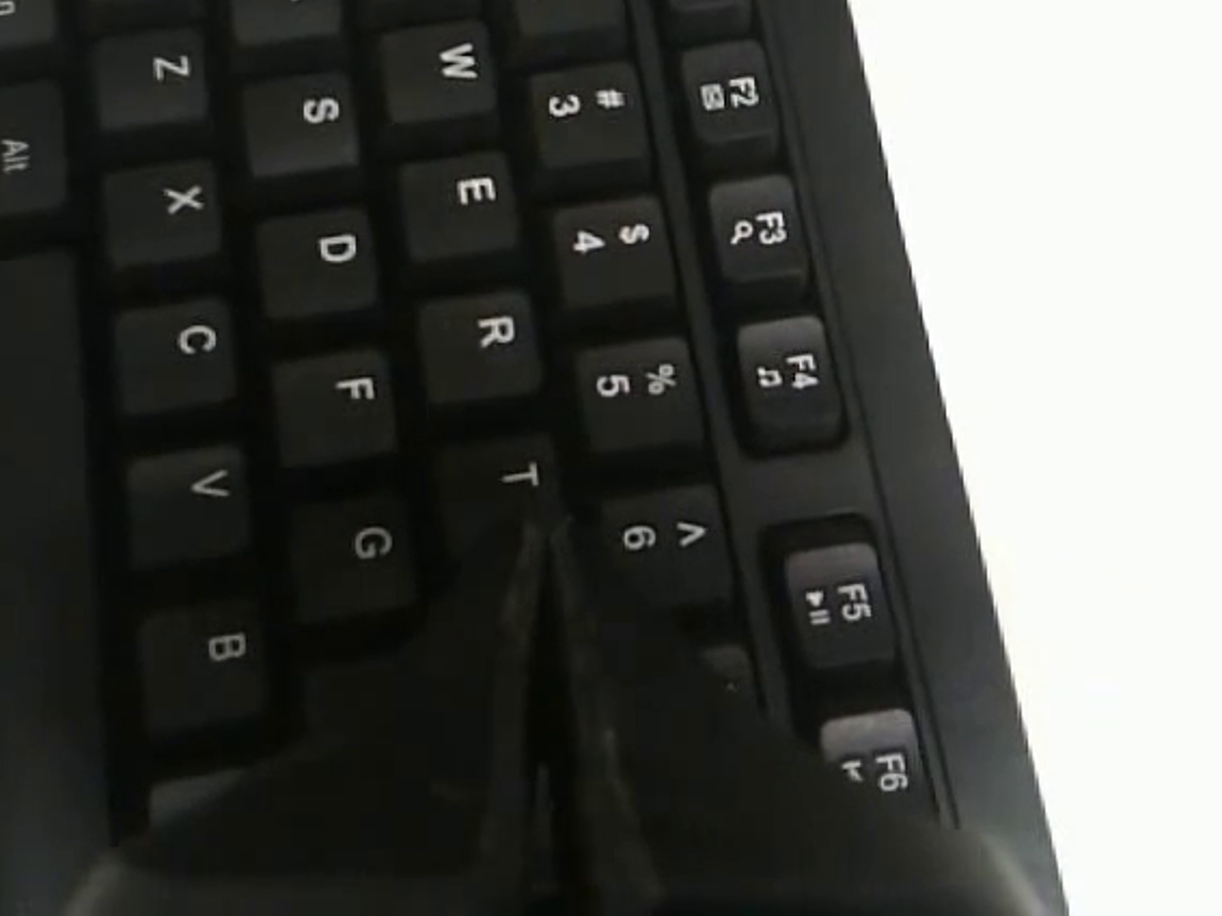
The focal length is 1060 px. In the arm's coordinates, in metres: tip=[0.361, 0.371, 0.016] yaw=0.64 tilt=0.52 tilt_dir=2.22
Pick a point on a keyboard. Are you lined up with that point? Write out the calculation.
Keyboard: pixel (343, 225)
Spot straight below the gripper: (542, 644)
Error right in the image ≈ -0.026 m
Error up in the image ≈ 0.053 m
Image right, in the arm's axes = (cos(yaw), sin(yaw)) = (cos(0.64), sin(0.64)) = (0.802, 0.597)
Image up, in the arm's axes = (-sin(yaw), cos(yaw)) = (-0.597, 0.802)
Move = error right · image right + error up · image up = -0.026 · (0.802, 0.597) + 0.053 · (-0.597, 0.802) = (-0.052, 0.027) m
Goal = tip + move = (0.361, 0.371) + (-0.052, 0.027) = (0.309, 0.398) m
Distance to move = √((-0.052)² + 0.027²) = 0.059 m
Lined up (within 0.02 m)? 0.059 ≥ 0.02, so no
